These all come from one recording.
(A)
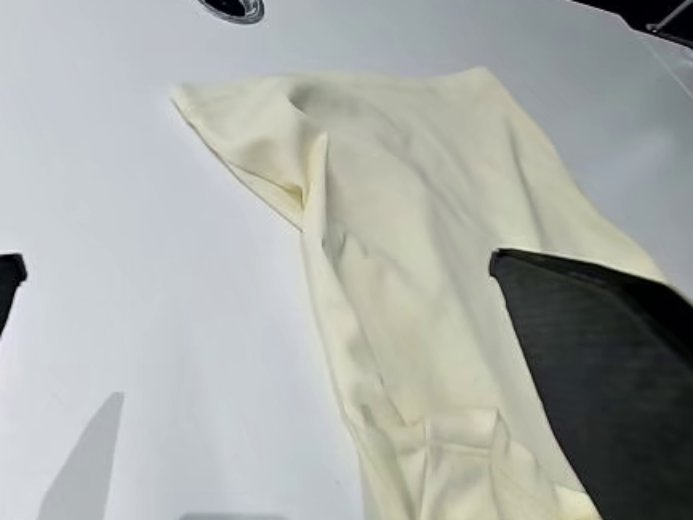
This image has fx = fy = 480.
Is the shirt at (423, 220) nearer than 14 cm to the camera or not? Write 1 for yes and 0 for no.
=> 0
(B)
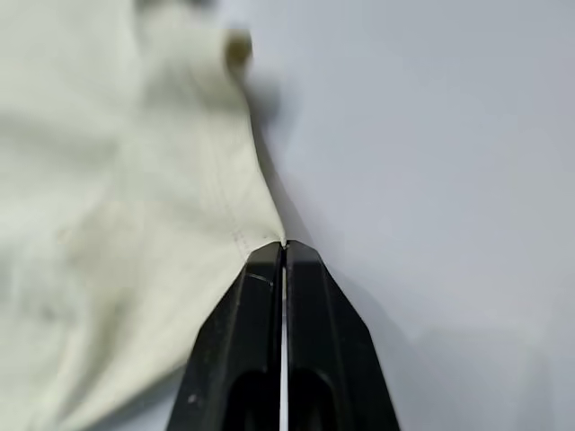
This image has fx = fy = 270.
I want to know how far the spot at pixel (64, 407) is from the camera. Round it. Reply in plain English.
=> The distance from the camera to the spot at pixel (64, 407) comes out to 12 cm.
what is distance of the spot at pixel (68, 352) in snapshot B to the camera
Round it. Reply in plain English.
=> The spot at pixel (68, 352) in snapshot B has a depth from the camera of 12 cm.
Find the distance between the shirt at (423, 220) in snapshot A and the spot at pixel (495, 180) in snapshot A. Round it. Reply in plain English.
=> Going straight from the shirt at (423, 220) in snapshot A to the spot at pixel (495, 180) in snapshot A covers 10 cm.
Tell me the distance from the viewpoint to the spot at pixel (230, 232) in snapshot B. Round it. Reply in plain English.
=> From where the picture was taken, the spot at pixel (230, 232) in snapshot B is about 11 cm away.
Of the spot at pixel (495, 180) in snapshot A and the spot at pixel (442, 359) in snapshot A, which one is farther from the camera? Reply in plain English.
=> Out of the spot at pixel (442, 359) in snapshot A and the spot at pixel (495, 180) in snapshot A, the one further from the camera is the spot at pixel (495, 180) in snapshot A.
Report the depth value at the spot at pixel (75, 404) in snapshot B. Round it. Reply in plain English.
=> The z-distance from the camera to the spot at pixel (75, 404) in snapshot B is 12 cm.
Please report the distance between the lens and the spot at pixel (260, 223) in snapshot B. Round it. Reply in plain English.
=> The spot at pixel (260, 223) in snapshot B is at a depth of 10 cm.
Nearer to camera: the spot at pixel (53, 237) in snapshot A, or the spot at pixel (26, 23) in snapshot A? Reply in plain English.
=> In the depth comparison of the spot at pixel (53, 237) in snapshot A and the spot at pixel (26, 23) in snapshot A, the closer one is the spot at pixel (53, 237) in snapshot A.
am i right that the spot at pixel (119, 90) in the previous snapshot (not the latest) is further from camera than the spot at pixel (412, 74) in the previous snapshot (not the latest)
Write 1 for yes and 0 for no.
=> 0
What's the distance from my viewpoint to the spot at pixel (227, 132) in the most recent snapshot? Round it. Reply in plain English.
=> The depth of the spot at pixel (227, 132) in the most recent snapshot is 11 cm.
